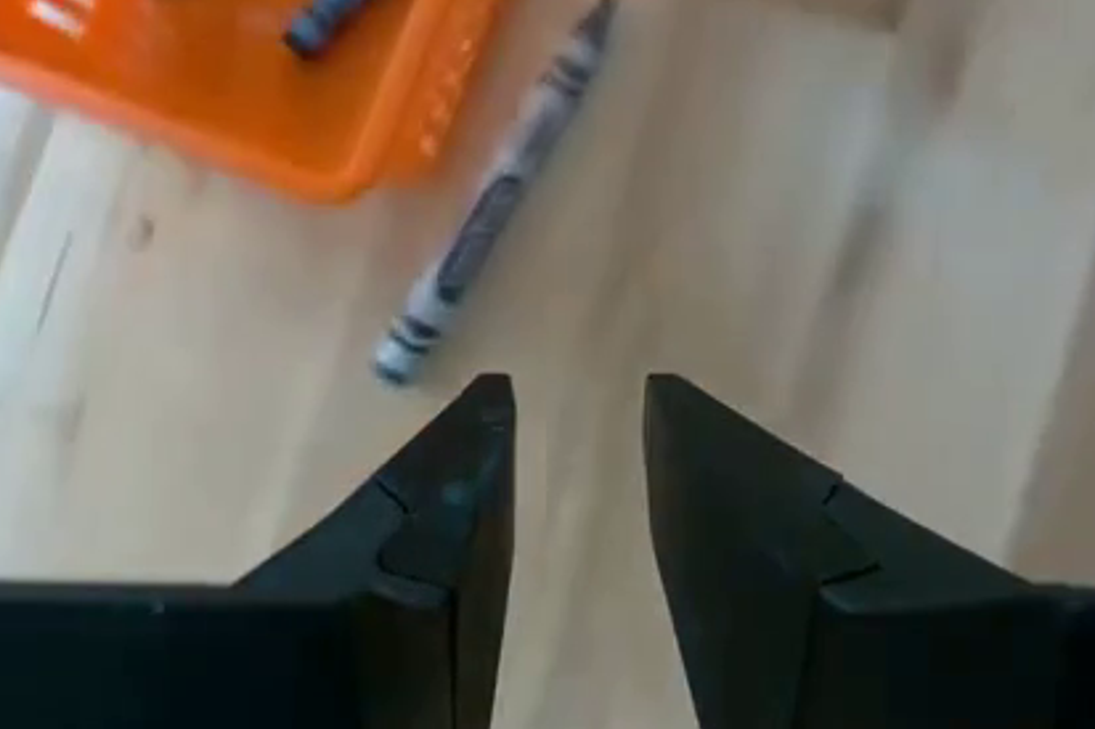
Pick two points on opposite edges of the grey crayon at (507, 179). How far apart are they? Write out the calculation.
Physical size: about 9.1 cm
Edge pixels: (387, 379), (614, 2)
Apparent size = sqrt((614 - 387)^2 + (379 - 2)^2) = 440 px
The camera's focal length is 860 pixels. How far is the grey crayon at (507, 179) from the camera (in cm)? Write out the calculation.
Distance from the camera = focal length * physical size / apparent size = 860 * 9.1 / 440 = 17.8 cm
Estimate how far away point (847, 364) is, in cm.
16.3
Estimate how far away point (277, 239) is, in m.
0.189
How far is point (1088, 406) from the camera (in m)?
0.153
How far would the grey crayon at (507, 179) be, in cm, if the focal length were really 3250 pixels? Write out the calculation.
Distance from the camera = focal length * physical size / apparent size = 3250 * 9.1 / 440 = 67.2 cm
